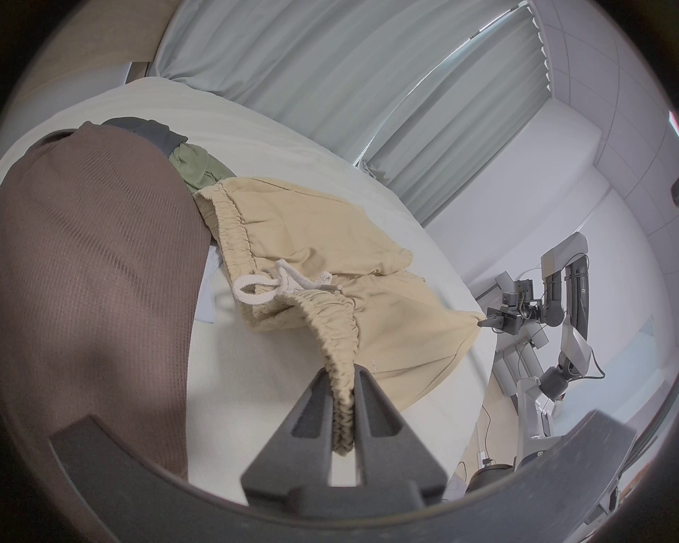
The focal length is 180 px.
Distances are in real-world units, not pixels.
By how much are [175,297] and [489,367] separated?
821 millimetres

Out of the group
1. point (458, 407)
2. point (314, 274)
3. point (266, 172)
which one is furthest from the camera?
point (266, 172)

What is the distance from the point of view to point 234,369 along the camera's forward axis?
0.12 m

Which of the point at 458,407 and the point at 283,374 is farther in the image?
the point at 458,407

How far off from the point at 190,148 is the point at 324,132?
1128 mm

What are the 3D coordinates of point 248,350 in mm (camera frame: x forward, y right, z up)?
(141, -78, -68)

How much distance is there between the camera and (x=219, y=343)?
128 mm

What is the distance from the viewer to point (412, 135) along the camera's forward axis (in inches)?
45.30

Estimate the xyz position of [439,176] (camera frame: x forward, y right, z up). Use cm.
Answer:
(158.9, 100.7, 96.5)

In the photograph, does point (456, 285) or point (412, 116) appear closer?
point (456, 285)

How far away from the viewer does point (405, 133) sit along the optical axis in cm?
113.5

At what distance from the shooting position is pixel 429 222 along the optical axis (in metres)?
2.10

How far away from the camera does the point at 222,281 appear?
0.16 m

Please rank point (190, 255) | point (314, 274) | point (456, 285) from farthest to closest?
1. point (456, 285)
2. point (314, 274)
3. point (190, 255)

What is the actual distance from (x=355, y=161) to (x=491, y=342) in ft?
4.78

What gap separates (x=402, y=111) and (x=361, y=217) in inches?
45.70

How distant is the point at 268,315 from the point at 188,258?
0.282ft

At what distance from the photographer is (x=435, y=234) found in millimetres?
2052

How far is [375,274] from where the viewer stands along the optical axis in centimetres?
30.8

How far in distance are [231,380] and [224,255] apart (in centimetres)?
11.3

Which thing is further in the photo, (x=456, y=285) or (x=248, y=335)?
(x=456, y=285)

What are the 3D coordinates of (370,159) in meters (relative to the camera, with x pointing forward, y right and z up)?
(1.325, 0.251, 0.900)

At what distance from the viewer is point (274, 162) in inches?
15.89
